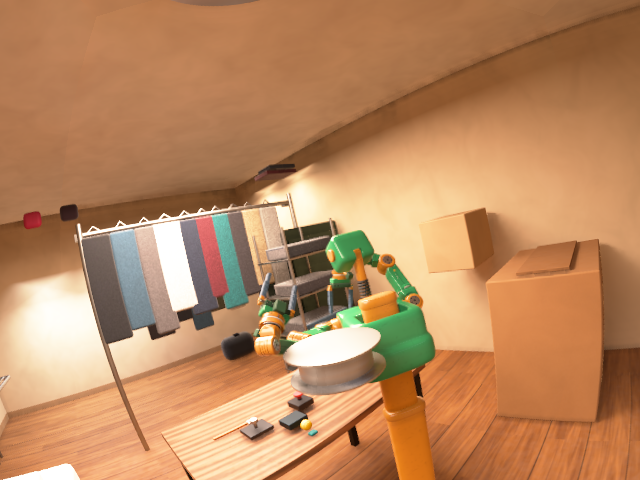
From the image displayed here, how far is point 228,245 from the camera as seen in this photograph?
3123mm

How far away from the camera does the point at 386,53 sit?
213.3 cm

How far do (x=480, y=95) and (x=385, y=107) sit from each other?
106.4cm

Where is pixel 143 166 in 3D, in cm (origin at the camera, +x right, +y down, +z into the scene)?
(-196.2, -81.7, 325.4)

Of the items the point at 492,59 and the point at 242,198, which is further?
the point at 242,198

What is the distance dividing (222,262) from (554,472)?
3082 millimetres

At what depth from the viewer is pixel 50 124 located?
167.7cm

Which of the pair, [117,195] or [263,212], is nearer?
[263,212]

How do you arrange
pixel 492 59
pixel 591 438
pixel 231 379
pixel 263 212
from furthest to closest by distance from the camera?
pixel 231 379 → pixel 263 212 → pixel 492 59 → pixel 591 438

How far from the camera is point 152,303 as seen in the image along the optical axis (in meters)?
2.554

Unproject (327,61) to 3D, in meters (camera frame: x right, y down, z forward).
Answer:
(0.053, -1.270, 2.118)

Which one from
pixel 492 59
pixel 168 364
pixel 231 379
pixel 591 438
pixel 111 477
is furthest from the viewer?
pixel 168 364

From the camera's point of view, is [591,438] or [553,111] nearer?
[591,438]

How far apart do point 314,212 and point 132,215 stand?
2.842m

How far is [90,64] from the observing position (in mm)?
1316

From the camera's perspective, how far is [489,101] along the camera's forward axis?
2459 millimetres

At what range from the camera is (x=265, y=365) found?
4.104 metres

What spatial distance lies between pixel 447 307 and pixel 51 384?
5319 mm

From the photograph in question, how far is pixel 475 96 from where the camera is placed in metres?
2.541

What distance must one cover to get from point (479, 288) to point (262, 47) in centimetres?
271.9

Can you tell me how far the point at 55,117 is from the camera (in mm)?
1631

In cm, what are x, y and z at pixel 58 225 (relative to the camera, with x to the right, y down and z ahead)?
(-379.9, -21.1, 375.2)

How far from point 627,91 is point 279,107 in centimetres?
296.6
